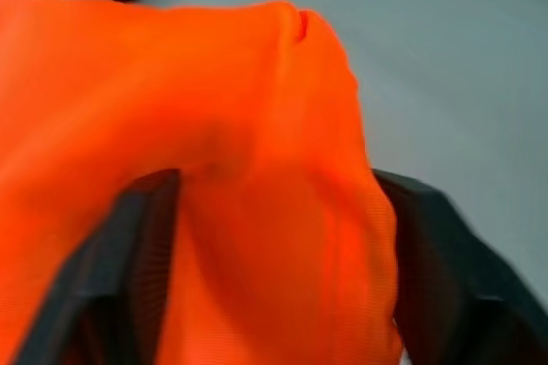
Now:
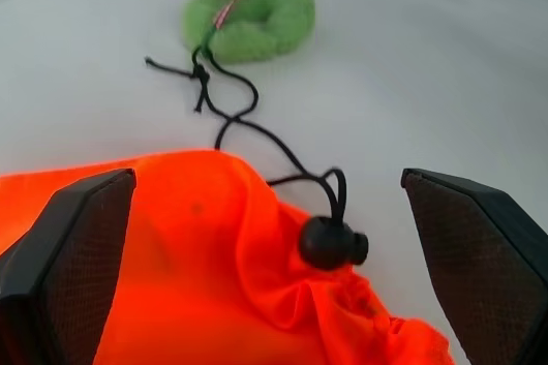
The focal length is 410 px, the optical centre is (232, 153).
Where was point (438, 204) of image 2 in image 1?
on the gripper
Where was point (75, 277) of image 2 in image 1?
on the gripper
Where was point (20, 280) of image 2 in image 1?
on the gripper
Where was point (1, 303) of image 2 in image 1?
on the gripper
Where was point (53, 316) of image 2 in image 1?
on the gripper
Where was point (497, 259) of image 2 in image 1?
on the gripper
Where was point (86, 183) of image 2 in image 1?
on the gripper
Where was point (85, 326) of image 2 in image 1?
on the gripper
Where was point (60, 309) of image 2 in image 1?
on the gripper
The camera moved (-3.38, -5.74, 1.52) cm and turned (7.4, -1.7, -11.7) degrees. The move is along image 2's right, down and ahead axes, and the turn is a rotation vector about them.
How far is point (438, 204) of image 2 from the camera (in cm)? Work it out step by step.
Same point in image 1: it moves with the camera, so can't triangulate
Depth by eye ≈ 8.8 cm
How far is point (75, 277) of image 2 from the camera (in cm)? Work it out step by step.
Same point in image 1: it moves with the camera, so can't triangulate
Depth by eye ≈ 6.8 cm
